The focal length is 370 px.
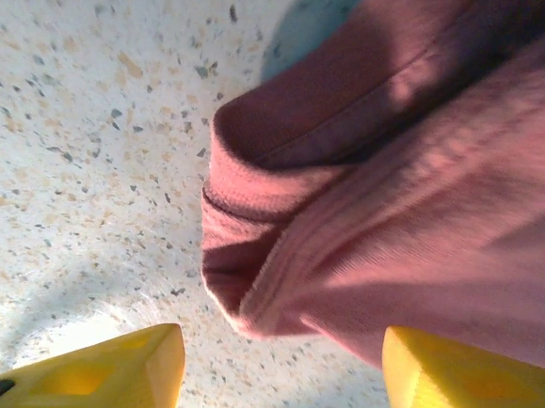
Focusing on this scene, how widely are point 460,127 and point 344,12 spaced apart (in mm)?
36

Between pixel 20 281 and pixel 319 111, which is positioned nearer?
pixel 319 111

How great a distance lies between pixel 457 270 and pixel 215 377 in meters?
0.112

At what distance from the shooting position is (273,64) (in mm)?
90

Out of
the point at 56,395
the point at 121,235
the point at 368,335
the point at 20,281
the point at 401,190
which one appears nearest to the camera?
the point at 56,395

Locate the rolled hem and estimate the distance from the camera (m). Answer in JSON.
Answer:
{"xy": [400, 222], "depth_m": 0.086}

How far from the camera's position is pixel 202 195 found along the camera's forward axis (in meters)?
0.100

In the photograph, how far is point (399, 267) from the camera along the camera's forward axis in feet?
0.303

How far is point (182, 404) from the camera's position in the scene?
16.9cm

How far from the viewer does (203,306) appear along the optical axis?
0.135 meters

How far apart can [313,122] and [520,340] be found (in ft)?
0.277

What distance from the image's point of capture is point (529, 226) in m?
0.083

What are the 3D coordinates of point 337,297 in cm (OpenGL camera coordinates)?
(1.8, -2.6, -10.1)

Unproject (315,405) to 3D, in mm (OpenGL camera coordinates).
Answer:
(18, -85, -151)

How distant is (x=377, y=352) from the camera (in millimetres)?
107

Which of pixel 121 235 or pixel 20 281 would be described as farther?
pixel 20 281

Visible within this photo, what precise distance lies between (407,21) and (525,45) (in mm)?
25

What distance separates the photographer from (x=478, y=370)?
6.8cm
